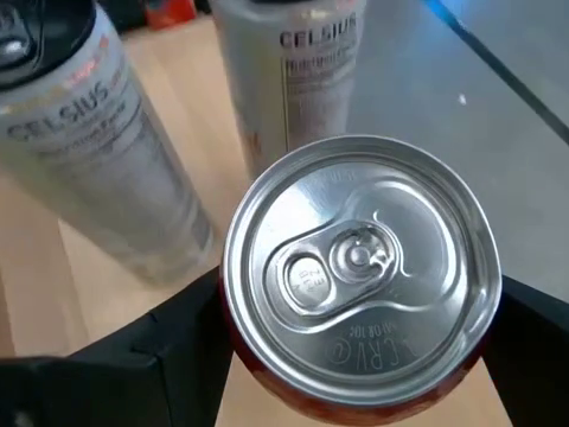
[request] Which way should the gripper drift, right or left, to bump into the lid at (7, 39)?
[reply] left
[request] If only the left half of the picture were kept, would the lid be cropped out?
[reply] no
